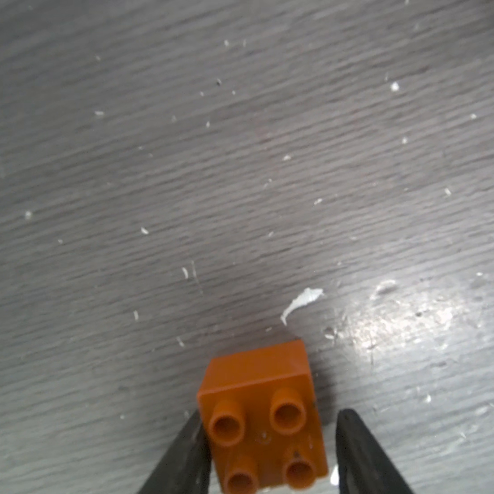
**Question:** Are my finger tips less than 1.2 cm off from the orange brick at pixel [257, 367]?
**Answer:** No

